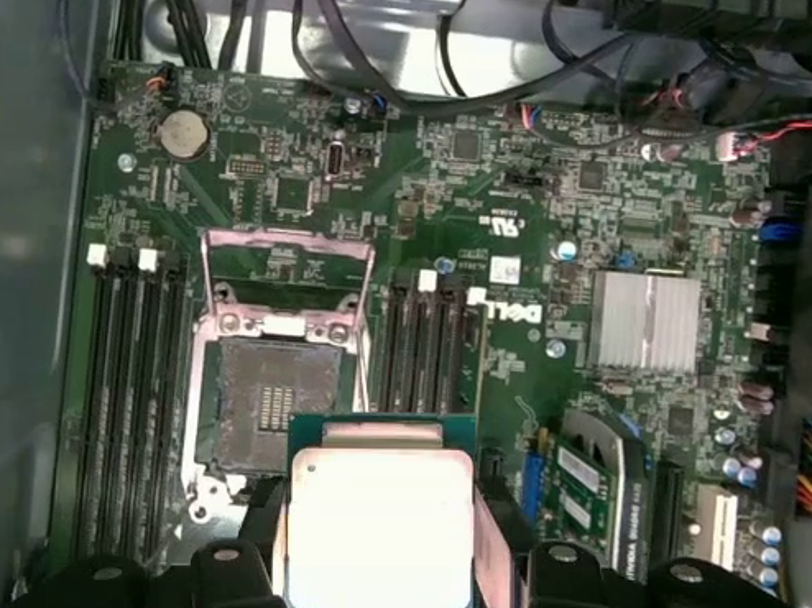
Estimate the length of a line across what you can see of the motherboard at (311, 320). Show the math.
True span: about 30.1 cm
Edges: (73, 313), (746, 334)
Span in pixels = sqrt((746 - 73)^2 + (334 - 313)^2) = 673 px
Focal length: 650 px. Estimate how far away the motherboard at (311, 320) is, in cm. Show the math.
Distance = focal length * true span / span in pixels = 650 * 30.1 / 673 = 29.1 cm
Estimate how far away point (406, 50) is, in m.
0.304
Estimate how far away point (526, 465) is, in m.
0.287
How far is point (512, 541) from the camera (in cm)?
11.9
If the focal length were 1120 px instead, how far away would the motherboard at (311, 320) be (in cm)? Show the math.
Distance = focal length * true span / span in pixels = 1120 * 30.1 / 673 = 50.1 cm
